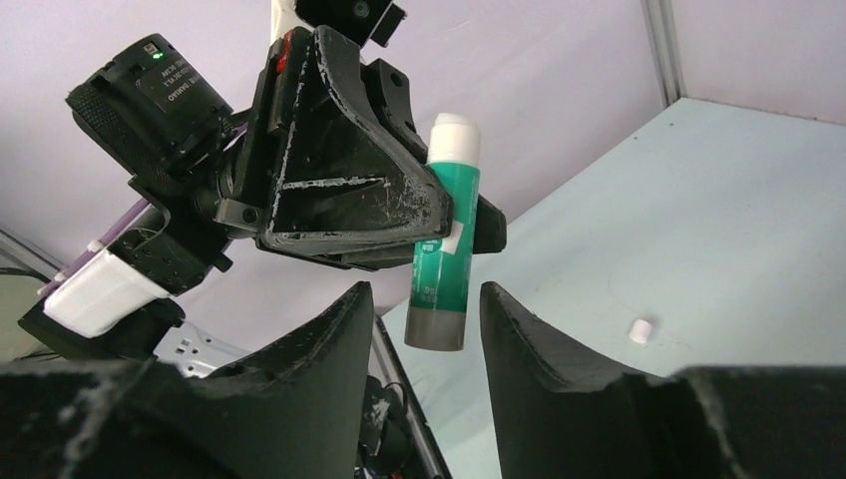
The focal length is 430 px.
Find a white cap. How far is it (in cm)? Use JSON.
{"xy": [456, 135], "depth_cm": 14.0}
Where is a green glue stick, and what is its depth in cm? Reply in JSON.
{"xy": [436, 318], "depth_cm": 13.3}
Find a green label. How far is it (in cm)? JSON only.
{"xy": [442, 254], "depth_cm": 13.4}
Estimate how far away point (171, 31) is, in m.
0.530
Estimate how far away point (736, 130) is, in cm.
67.0
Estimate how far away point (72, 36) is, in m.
0.501
